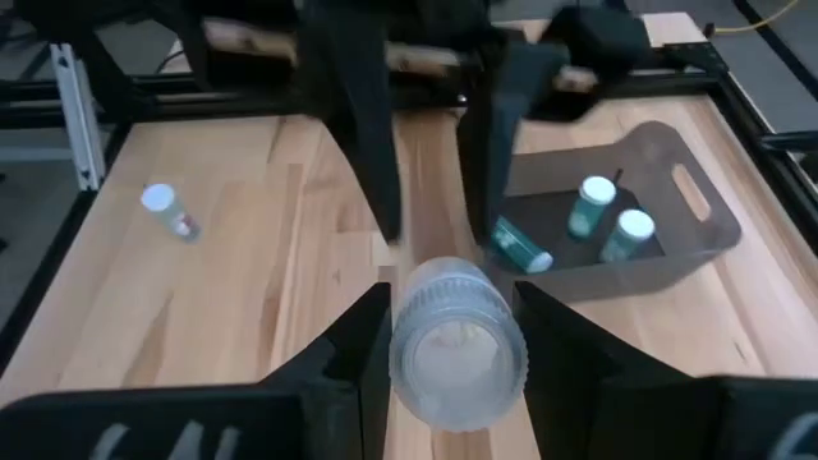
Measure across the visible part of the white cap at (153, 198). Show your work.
Physical size ≈ 2.8 cm
Edge pixels: (142, 198), (174, 198)
Apparent size = 174 − 142 = 32 px
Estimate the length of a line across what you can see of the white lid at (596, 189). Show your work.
Physical size ≈ 2.8 cm
Edge pixels: (582, 183), (613, 196)
Apparent size = √((613 − 582)² + (196 − 183)²) = 34 px
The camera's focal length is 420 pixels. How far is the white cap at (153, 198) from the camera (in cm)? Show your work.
Distance = focal length × physical size / apparent size = 420 × 2.8 / 32 = 36.8 cm
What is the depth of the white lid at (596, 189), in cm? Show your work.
Distance = focal length × physical size / apparent size = 420 × 2.8 / 34 = 34.6 cm
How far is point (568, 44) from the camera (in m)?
0.17
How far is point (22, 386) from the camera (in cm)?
33.4
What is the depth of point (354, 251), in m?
0.40
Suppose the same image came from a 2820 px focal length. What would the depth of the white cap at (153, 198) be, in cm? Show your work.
Distance = focal length × physical size / apparent size = 2820 × 2.8 / 32 = 246.7 cm
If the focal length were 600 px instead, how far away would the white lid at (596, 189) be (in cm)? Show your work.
Distance = focal length × physical size / apparent size = 600 × 2.8 / 34 = 49.4 cm
